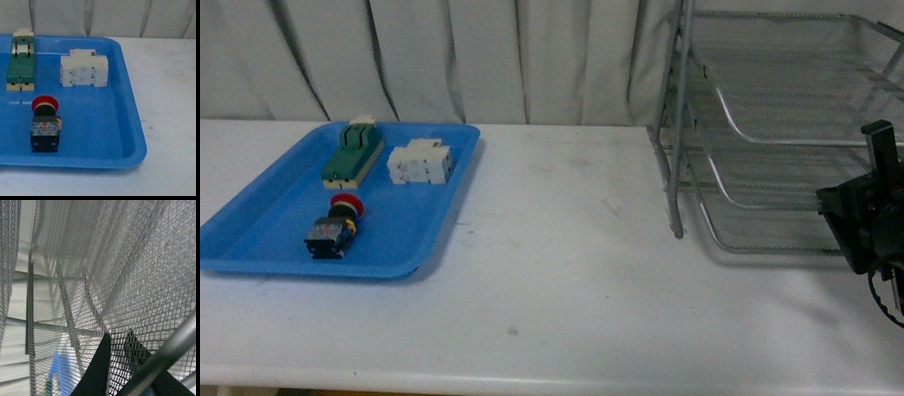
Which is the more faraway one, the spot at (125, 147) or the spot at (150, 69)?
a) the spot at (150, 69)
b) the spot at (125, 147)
a)
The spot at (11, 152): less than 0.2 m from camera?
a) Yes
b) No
b)
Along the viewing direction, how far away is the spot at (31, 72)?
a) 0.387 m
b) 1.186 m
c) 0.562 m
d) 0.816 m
c)
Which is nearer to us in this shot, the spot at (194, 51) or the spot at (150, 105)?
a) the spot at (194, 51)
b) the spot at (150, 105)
b)
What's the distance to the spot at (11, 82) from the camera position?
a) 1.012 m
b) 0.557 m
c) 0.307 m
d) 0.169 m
b)
